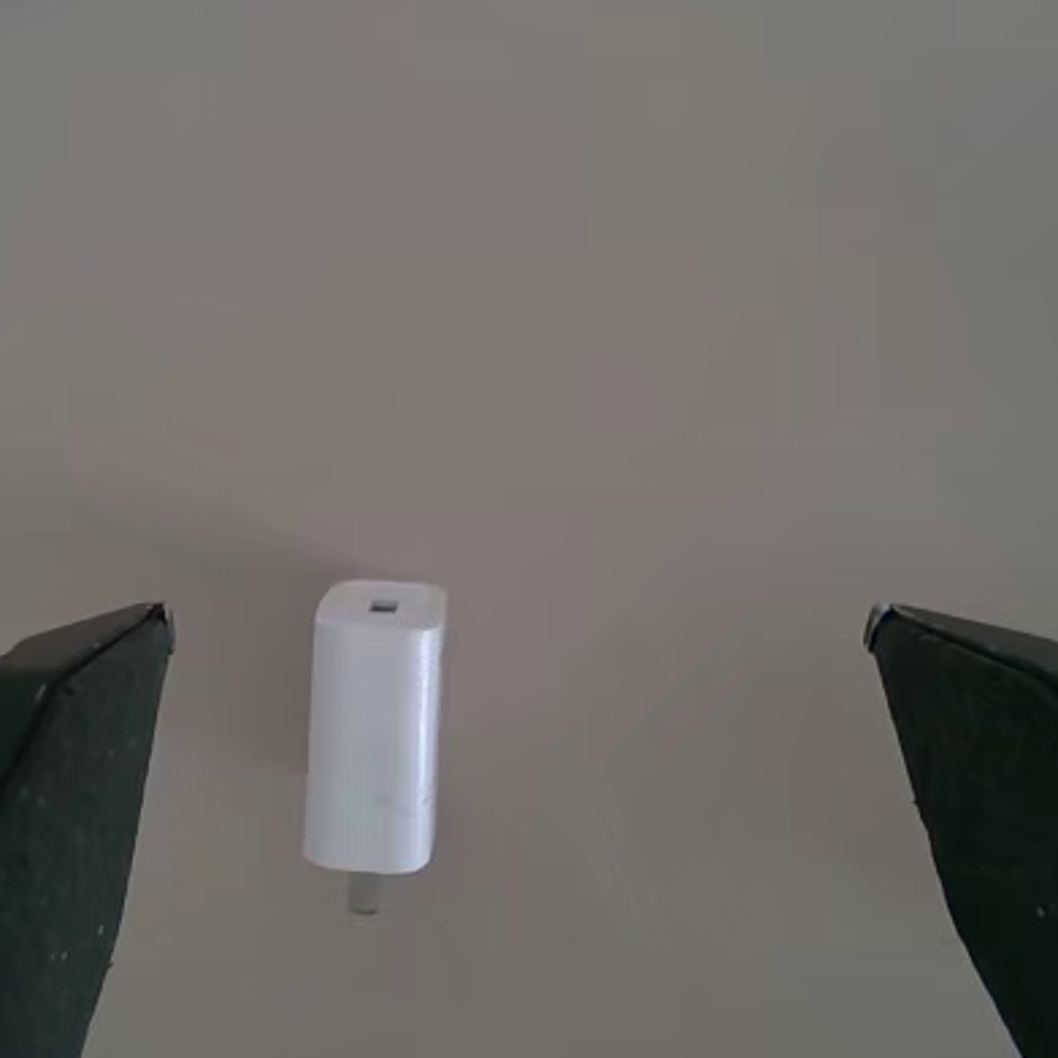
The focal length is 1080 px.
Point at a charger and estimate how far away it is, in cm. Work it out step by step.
Location: (377, 761)
Opposite edges: (309, 743), (436, 750)
Size in pixels = √((436 − 309)² + (750 − 743)²) = 127 px
Physical size ≈ 2.2 cm
Distance = focal length × physical size / size in pixels = 1080 × 2.2 / 127 = 18.7 cm
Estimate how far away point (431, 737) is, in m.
0.185
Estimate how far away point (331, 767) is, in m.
0.184
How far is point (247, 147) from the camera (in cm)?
20.4
